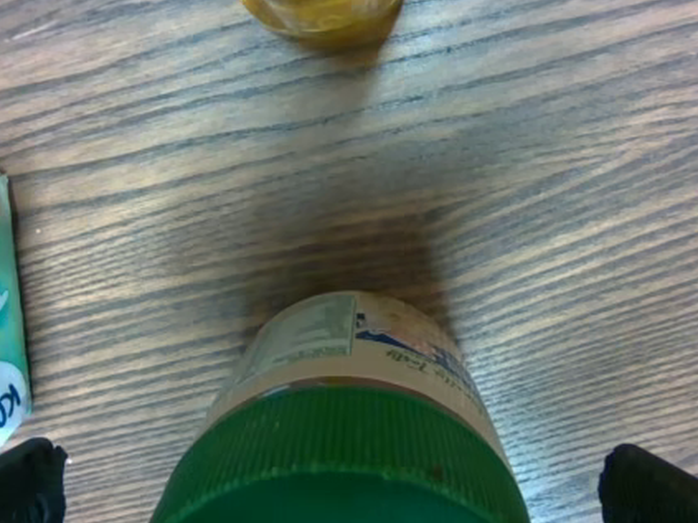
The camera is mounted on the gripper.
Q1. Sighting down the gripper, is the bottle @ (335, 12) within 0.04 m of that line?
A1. no

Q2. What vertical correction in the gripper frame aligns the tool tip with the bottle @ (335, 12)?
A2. up 0.07 m

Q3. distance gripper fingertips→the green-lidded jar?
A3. 0.03 m

